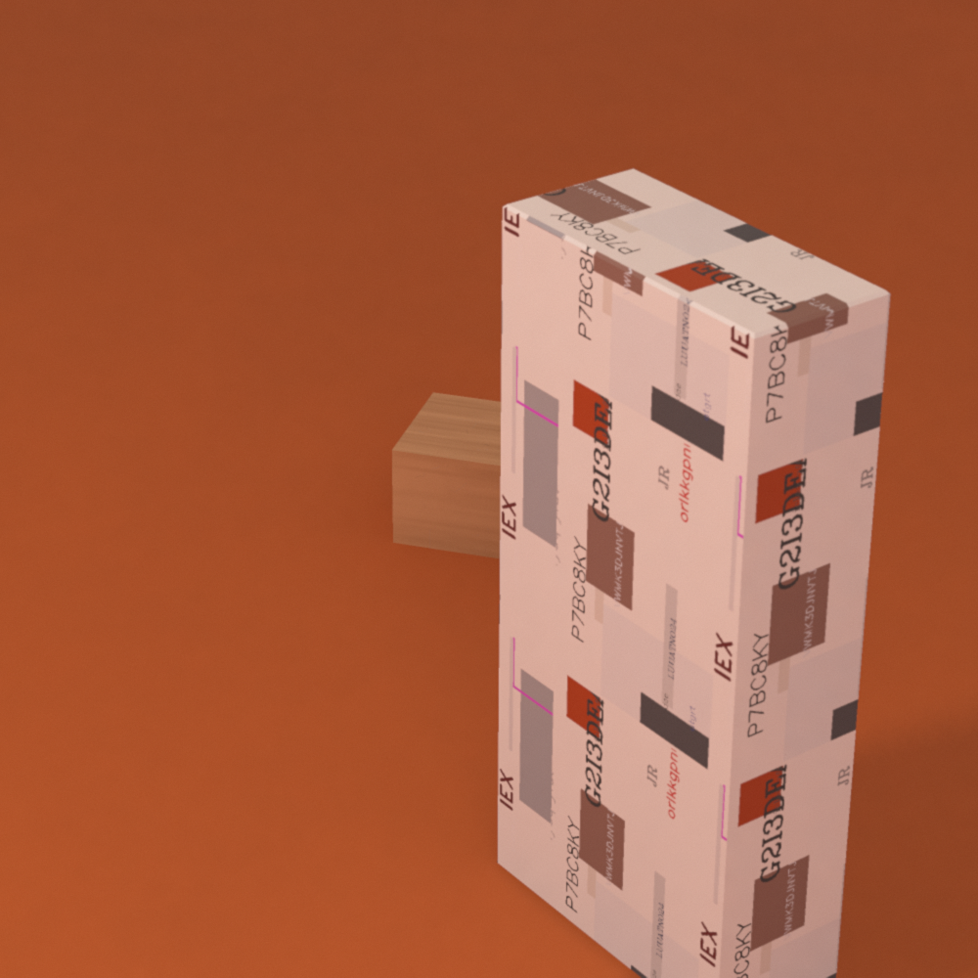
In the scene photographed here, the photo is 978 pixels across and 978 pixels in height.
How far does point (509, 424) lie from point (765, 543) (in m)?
0.09

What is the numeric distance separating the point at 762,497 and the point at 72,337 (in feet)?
1.52

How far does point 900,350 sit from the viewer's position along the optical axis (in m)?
1.01

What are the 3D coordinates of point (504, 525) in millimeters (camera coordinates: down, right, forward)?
(9, 4, 686)

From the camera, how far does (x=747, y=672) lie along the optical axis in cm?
62.7

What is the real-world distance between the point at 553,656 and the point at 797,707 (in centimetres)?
7.0

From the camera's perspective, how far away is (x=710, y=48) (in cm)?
129.5

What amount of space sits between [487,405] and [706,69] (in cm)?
41.8

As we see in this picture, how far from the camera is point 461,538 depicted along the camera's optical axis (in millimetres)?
878

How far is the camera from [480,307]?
3.421ft

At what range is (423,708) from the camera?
802 mm

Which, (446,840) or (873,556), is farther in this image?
(873,556)

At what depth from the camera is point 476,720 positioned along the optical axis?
79.6cm

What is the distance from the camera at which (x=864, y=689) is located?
812 mm

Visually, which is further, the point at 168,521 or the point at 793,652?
the point at 168,521

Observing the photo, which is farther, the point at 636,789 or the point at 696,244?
the point at 636,789

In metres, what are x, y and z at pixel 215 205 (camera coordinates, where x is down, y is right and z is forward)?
(-0.113, -0.109, 1.127)
